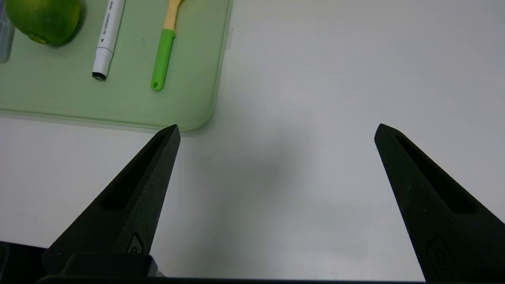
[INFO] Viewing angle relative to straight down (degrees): 12
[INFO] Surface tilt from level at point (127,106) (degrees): 0
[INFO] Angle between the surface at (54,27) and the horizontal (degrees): 90
